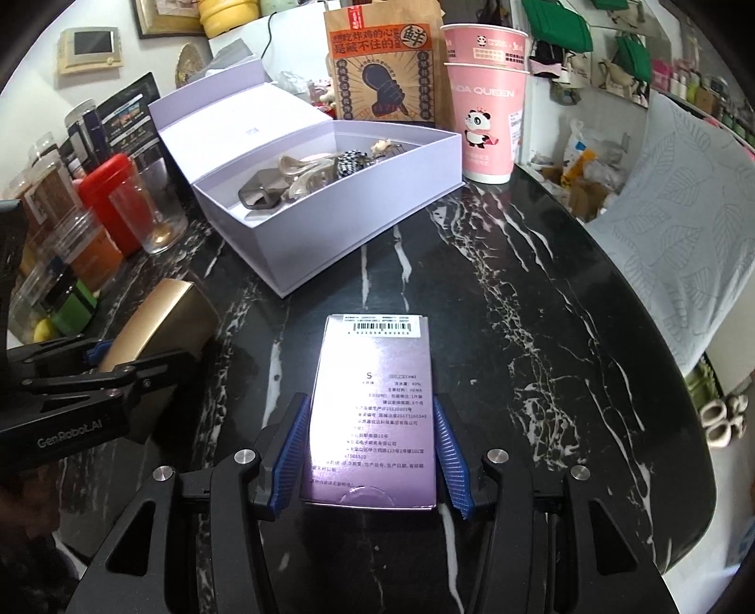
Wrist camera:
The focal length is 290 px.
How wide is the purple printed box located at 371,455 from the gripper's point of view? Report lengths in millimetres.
around 48 mm
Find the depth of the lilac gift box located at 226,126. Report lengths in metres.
around 0.317 m
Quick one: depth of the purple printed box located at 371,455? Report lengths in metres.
around 0.099 m
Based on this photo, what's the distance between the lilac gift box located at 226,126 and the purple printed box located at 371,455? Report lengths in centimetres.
around 45.4 cm
